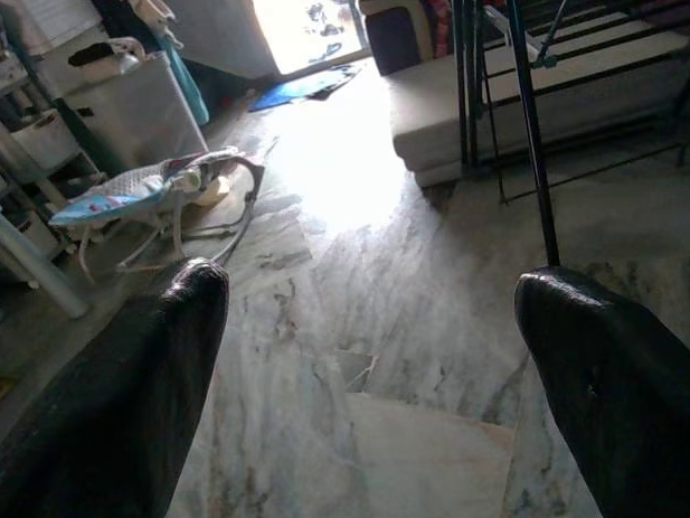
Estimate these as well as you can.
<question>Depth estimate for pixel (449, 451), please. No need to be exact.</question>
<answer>77cm</answer>
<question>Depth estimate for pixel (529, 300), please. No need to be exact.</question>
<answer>9cm</answer>
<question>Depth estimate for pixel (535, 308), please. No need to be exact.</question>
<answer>9cm</answer>
